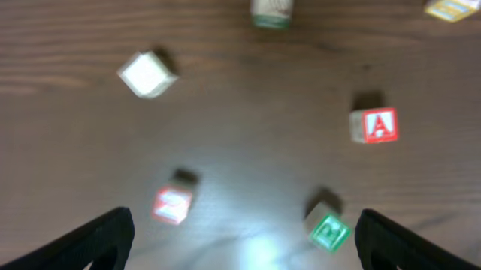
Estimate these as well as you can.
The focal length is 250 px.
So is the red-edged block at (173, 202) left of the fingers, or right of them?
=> left
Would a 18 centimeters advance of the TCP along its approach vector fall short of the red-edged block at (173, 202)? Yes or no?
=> no
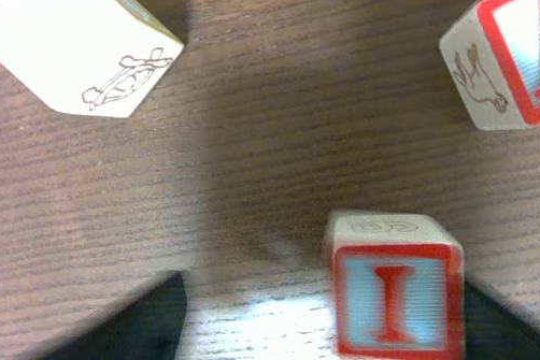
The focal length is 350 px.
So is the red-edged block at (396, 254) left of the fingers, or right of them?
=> right
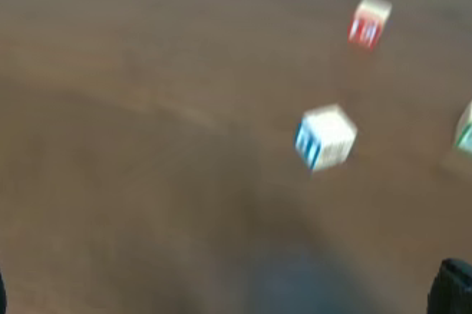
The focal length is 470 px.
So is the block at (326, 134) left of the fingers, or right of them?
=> right
